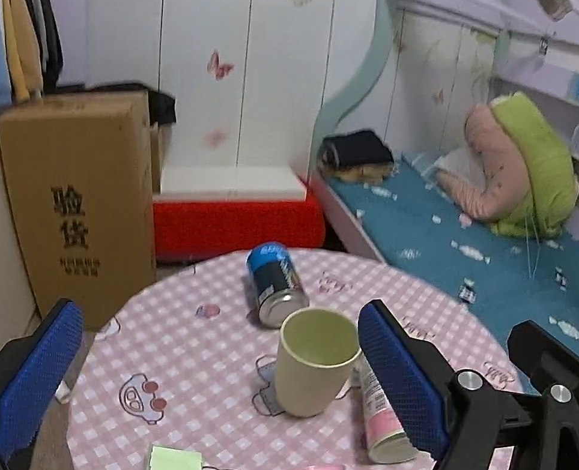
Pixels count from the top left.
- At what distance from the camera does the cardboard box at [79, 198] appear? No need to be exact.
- Depth: 1.0 metres.
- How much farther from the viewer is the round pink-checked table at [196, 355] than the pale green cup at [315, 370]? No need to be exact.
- About 0.1 metres further away.
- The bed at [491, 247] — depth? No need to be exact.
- About 1.3 metres from the camera.
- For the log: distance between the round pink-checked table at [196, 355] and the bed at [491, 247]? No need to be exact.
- About 1.3 metres apart.
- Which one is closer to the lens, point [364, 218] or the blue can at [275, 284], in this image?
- The blue can at [275, 284] is nearer.
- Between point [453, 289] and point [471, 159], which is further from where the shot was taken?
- My answer is point [471, 159].
